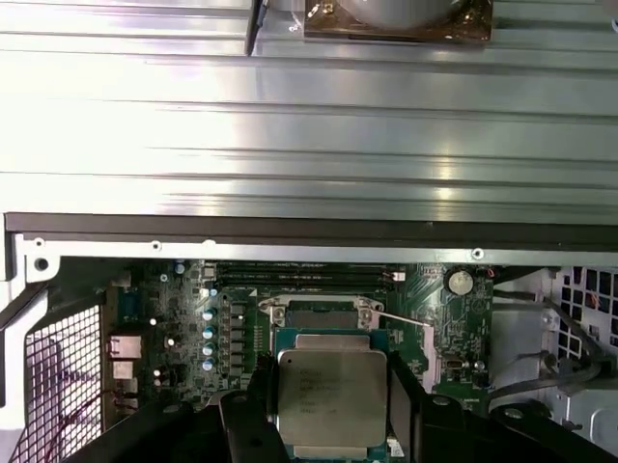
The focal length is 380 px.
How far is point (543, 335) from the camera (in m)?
0.334
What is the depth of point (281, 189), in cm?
20.4
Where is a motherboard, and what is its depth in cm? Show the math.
Location: (205, 317)
Edges: (139, 359), (488, 363)
Size in the image = √((488 − 139)² + (363 − 359)²) = 349 px
True size ≈ 28.7 cm
Depth = focal length × true size / size in the image = 380 × 28.7 / 349 = 31.2 cm
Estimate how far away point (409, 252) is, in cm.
16.4
